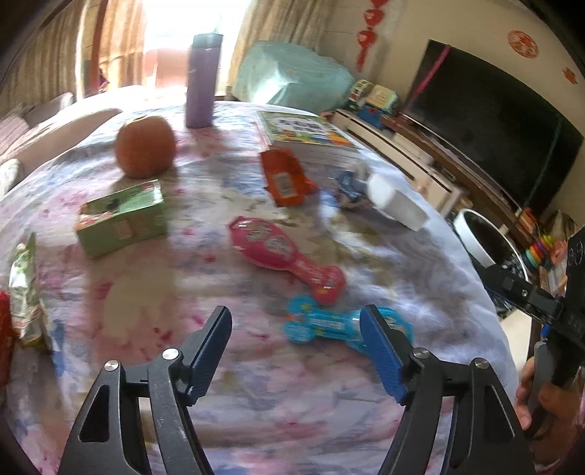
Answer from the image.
Q1. Which one is closer to the lens, the orange-red wrapper @ (285,177) or the purple flask @ (200,80), in this image?
A1. orange-red wrapper

Q2. Which one is closer to the lens, the black liner @ (486,241) or the pink packet @ (285,256), in this image?
A2. pink packet

Q3. Which one is closer to the lens, the white block @ (397,201) or the surface at (279,252), in this image?
A3. surface at (279,252)

Q4. Which one is closer to the lens, the surface at (230,88) or the green carton @ (123,217), in this image?
A4. green carton @ (123,217)

Q5. Which one is closer to the lens, the surface at (369,92) or the blue packet @ (340,323), in this image?
A5. blue packet @ (340,323)

Q6. Which one is closer to the lens, the surface at (445,155) or the surface at (297,392), in this image?
A6. surface at (297,392)

